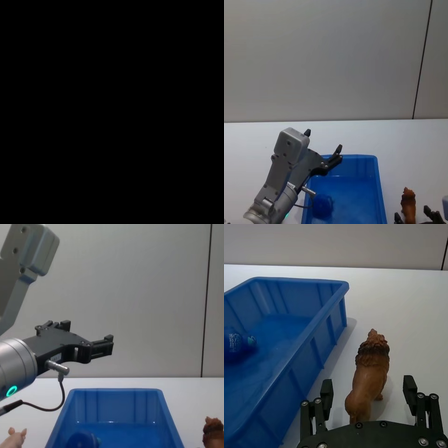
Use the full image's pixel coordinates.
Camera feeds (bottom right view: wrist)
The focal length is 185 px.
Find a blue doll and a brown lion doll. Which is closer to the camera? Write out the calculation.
Blue doll: pixel (230, 344), depth ≈ 23.3 cm
Brown lion doll: pixel (370, 373), depth ≈ 16.8 cm
Comparison: 16.8 < 23.3
Closer: brown lion doll
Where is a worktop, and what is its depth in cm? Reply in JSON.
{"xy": [438, 308], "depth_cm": 34.3}
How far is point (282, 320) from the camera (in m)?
0.328
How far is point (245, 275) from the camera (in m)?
0.521
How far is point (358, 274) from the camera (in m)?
0.484
